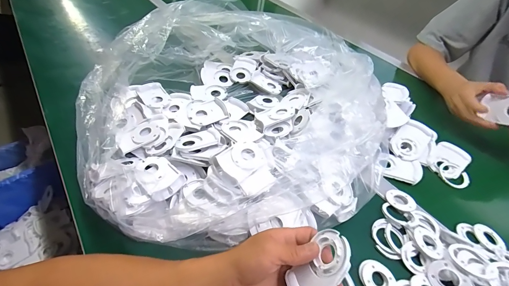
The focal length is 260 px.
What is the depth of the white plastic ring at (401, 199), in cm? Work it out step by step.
Endpoints: (386, 192), (415, 209)
Actual size ≈ 5.7 cm
Size in the image = √((415 − 386)² + (209 − 192)²) = 34 px
Depth = focal length × actual size ÷ size in the image = 260 × 5.7 ÷ 34 = 43.6 cm
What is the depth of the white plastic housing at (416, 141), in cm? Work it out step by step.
Endpoints: (392, 134), (428, 153)
Actual size ≈ 8.2 cm
Size in the image = √((428 − 392)² + (153 − 134)²) = 41 px
Depth = focal length × actual size ÷ size in the image = 260 × 8.2 ÷ 41 = 52.0 cm
